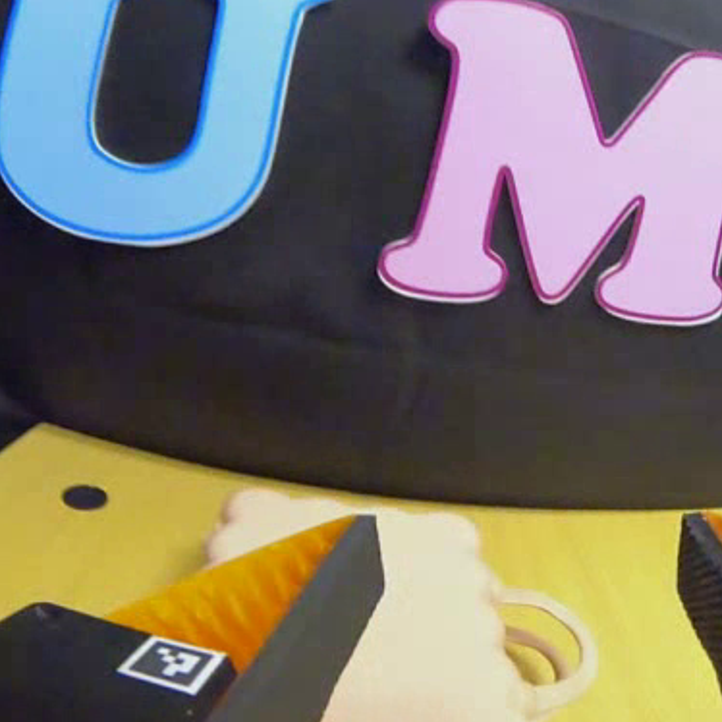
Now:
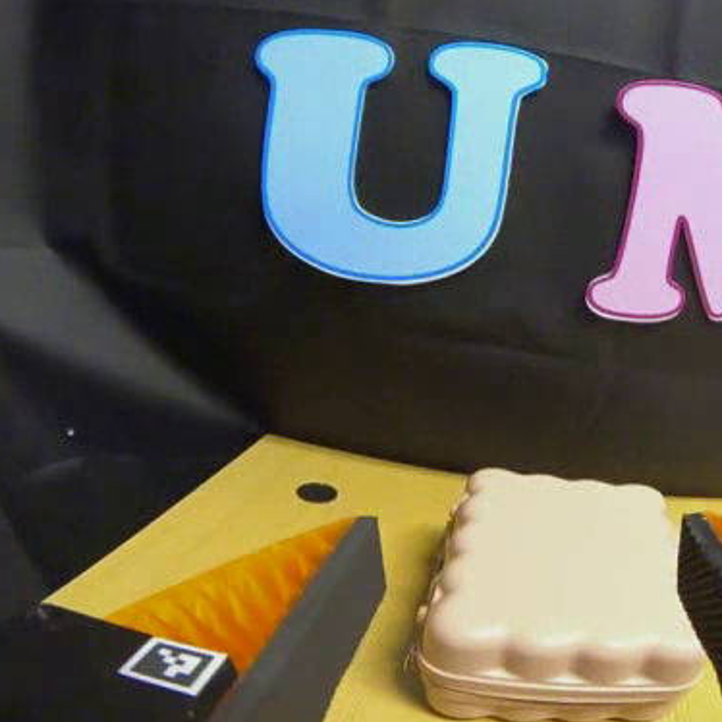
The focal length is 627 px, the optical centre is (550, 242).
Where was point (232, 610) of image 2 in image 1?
on the gripper
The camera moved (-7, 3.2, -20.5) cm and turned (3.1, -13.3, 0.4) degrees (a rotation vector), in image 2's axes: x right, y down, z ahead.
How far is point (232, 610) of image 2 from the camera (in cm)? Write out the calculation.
In image 1: it moves with the camera, so can't triangulate
Estimated depth ~ 9.4 cm
